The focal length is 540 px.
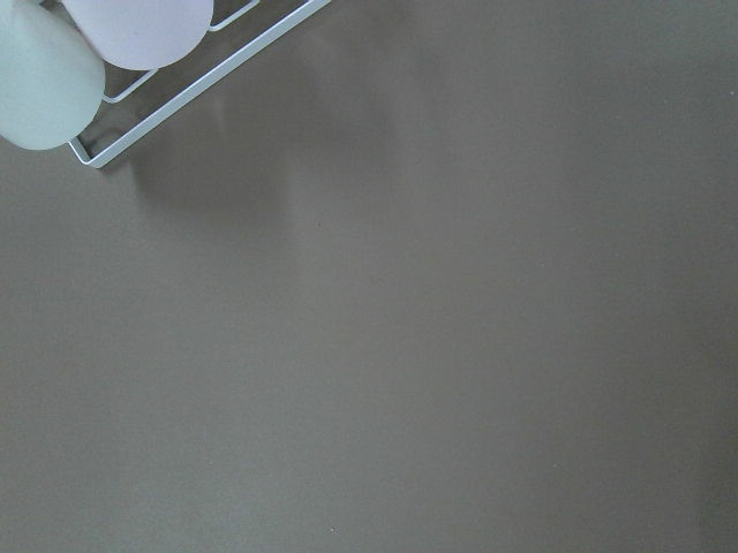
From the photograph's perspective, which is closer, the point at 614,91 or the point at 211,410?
the point at 614,91

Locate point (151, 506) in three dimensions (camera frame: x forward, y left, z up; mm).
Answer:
(389, 158, -165)

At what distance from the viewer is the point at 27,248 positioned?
396mm

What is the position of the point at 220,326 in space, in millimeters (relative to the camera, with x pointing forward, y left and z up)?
(383, 106, -34)

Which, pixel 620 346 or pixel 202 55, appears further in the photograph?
pixel 202 55

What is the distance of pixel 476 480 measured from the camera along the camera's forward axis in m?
0.367

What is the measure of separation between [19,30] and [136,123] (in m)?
0.128

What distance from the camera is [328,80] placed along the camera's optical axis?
373 mm

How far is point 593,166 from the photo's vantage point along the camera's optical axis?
357 millimetres

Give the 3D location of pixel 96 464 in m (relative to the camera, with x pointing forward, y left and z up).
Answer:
(0.393, 0.201, -0.136)

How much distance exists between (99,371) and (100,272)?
7.3 cm

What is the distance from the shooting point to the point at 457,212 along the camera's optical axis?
1.200 ft

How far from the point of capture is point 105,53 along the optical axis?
0.288 m

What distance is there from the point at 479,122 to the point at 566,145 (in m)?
0.060

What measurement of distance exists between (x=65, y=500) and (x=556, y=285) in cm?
38.7

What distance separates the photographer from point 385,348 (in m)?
0.372

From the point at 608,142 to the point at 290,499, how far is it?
1.077 ft

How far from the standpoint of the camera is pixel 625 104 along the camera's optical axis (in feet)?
1.164

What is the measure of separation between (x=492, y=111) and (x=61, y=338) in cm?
34.9

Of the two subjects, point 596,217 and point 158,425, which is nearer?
point 596,217

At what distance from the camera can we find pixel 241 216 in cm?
38.0
